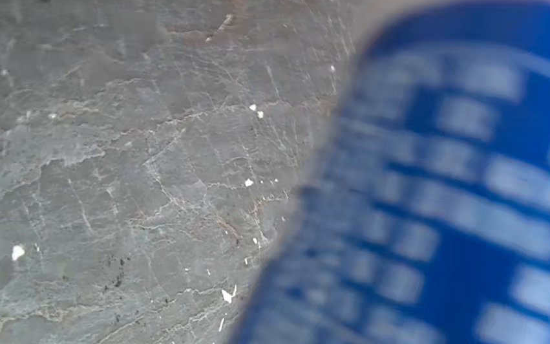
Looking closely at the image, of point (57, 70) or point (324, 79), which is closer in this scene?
point (57, 70)

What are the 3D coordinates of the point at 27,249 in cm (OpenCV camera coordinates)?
(-11.0, 3.6, 23.2)

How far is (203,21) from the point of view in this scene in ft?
1.076

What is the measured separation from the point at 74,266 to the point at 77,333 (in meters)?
0.031

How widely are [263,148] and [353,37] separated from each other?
18.0cm

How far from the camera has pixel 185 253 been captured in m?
0.282

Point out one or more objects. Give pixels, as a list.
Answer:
- blue-labelled bottle (467, 305)

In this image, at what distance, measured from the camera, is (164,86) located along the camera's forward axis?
297 mm

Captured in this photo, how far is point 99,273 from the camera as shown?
0.249m

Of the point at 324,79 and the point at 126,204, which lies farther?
the point at 324,79

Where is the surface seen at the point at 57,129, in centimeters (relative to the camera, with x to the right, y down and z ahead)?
(-10.2, -1.7, 25.3)

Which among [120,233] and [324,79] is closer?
[120,233]

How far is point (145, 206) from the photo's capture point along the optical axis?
27.3cm

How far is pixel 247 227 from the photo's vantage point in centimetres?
31.5

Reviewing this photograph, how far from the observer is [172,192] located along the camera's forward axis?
0.937ft

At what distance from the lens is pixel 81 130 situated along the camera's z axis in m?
0.260

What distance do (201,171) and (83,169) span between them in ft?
0.221

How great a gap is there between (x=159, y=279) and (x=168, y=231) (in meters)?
0.026
